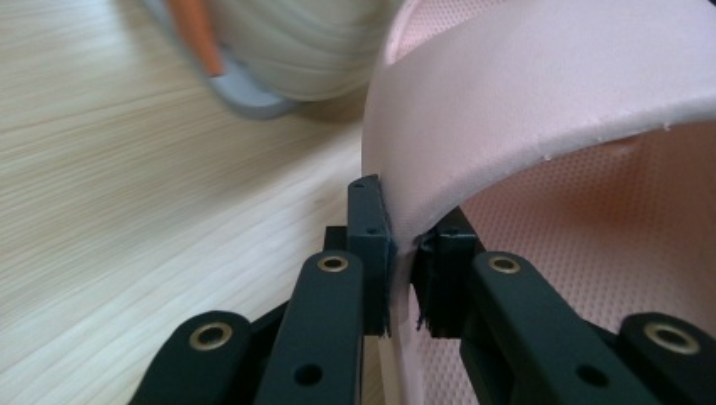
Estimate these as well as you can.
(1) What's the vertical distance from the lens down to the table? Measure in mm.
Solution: 179 mm.
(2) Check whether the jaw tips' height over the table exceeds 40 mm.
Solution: Yes.
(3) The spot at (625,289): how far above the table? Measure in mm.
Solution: 55 mm.
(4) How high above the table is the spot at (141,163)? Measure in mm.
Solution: 0 mm.
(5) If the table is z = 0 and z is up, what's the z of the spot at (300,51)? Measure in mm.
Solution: 48 mm.
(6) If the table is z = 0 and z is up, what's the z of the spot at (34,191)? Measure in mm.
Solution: 0 mm.
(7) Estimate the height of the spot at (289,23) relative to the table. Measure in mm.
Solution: 57 mm.
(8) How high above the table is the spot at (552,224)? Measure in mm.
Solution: 47 mm.
